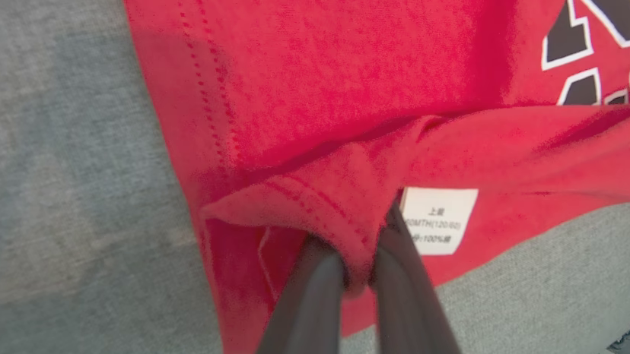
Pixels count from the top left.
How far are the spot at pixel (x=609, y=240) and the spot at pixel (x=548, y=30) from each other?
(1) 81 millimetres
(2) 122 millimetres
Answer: (2)
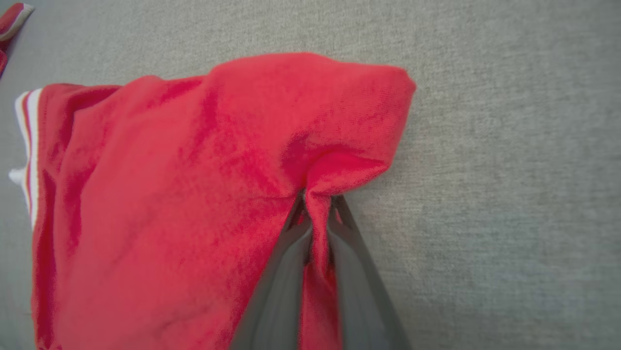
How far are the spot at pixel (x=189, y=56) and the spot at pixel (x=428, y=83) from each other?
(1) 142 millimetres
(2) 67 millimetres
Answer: (1)
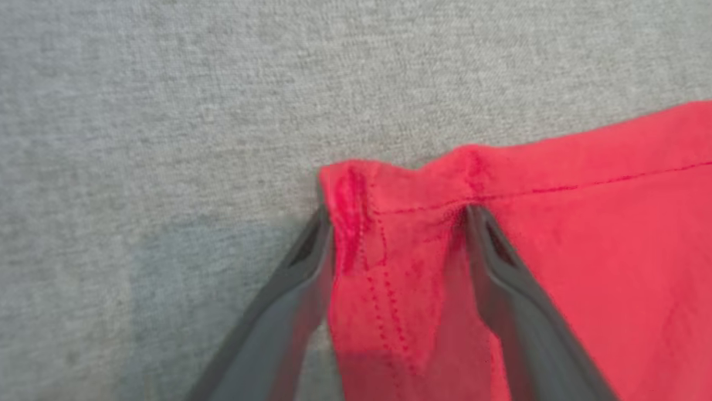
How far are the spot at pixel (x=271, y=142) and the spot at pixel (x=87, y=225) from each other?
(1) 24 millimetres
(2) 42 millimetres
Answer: (2)
